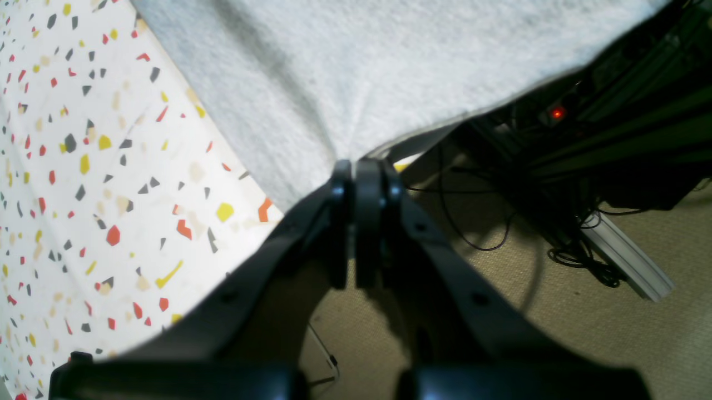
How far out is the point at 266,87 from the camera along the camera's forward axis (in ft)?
0.52

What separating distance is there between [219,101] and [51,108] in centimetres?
17.3

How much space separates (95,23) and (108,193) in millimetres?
123

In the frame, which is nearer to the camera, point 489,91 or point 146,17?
point 489,91

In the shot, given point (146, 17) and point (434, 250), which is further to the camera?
point (146, 17)

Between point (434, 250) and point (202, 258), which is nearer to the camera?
point (434, 250)

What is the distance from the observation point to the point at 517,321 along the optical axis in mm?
56

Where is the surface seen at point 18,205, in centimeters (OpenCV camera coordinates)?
(-27.9, 0.2, 23.9)

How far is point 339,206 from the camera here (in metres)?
0.09

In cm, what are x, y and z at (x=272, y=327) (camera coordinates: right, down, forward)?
(-2.0, 2.8, 6.8)

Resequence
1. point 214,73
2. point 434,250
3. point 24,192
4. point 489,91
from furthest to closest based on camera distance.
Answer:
point 24,192
point 214,73
point 489,91
point 434,250

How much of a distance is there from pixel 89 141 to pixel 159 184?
2.94 inches

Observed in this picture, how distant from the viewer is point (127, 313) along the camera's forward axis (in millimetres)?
205

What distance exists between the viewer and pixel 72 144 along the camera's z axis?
22.1 centimetres

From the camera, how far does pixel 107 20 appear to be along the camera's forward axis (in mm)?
209

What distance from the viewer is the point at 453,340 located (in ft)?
0.20

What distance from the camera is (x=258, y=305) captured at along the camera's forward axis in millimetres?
61

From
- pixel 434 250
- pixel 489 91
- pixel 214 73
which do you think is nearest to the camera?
pixel 434 250

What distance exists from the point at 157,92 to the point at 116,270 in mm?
126

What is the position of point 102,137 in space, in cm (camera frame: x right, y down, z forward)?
(-18.4, -4.7, 21.2)

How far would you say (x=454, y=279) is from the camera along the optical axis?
0.219 feet

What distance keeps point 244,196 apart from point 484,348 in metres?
0.16
